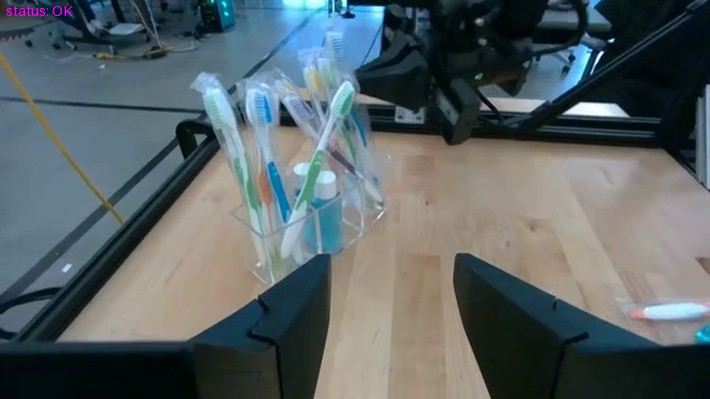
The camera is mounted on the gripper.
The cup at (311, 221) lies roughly 24.7 centimeters from the fingertips.
